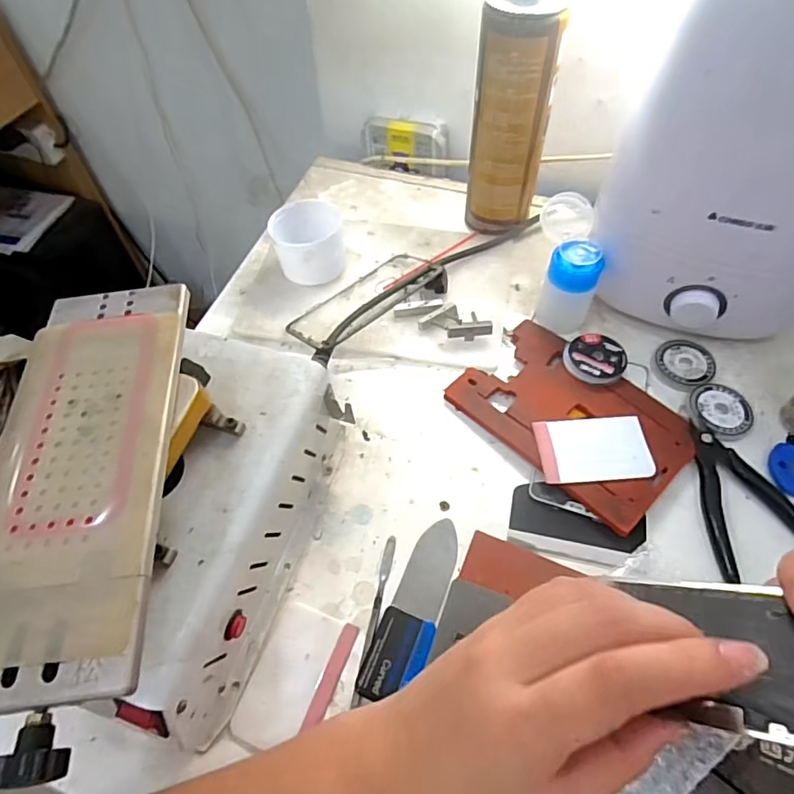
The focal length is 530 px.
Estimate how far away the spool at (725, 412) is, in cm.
40.9
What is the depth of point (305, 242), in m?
0.471
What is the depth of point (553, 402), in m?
0.409
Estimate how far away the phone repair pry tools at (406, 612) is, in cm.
34.1
